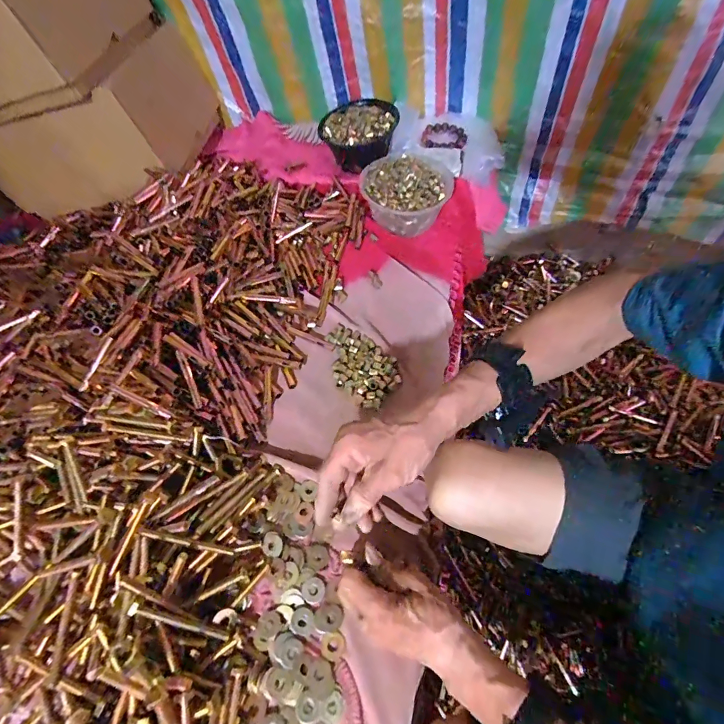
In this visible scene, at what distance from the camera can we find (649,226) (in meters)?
1.03

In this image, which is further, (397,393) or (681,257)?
(681,257)

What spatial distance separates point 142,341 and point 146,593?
318 mm

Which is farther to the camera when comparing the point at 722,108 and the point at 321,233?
the point at 722,108

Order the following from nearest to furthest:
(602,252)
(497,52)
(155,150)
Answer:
(497,52) < (155,150) < (602,252)

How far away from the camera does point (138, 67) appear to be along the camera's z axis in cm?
85.6

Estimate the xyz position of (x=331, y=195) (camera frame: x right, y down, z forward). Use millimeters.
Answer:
(-58, -322, 765)

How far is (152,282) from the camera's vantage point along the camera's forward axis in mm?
617

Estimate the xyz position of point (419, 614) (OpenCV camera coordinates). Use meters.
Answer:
(0.052, 0.232, 0.363)

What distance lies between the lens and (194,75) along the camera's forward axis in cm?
87.5

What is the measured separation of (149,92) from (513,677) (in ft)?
3.94

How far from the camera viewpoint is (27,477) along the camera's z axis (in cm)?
51.8

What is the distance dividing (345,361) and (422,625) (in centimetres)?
34.7

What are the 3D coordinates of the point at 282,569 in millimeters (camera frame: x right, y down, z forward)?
(-90, 235, 449)

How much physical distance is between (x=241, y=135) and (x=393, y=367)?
729 mm

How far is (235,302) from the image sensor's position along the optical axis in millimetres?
646

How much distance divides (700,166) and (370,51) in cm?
78.8

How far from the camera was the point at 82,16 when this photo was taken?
2.523 feet

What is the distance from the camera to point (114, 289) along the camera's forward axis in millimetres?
641

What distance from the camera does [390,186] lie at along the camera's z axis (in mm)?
677

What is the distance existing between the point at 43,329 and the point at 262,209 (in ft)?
1.33

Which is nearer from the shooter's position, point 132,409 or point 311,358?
point 132,409

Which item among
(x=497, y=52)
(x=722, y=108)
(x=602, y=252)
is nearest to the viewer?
(x=497, y=52)
